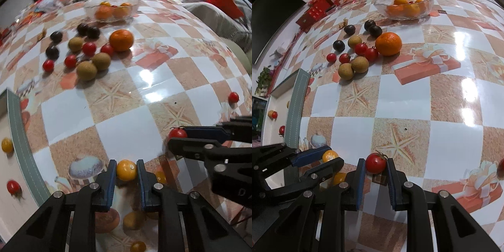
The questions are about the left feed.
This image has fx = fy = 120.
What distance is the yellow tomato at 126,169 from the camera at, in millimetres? 107 mm
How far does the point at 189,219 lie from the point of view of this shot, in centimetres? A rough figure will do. 5 cm
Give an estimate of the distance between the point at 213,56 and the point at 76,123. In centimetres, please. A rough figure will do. 32 cm
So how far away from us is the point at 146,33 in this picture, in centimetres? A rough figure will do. 18 cm
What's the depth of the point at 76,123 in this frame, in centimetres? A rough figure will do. 14 cm
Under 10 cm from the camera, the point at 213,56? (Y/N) N
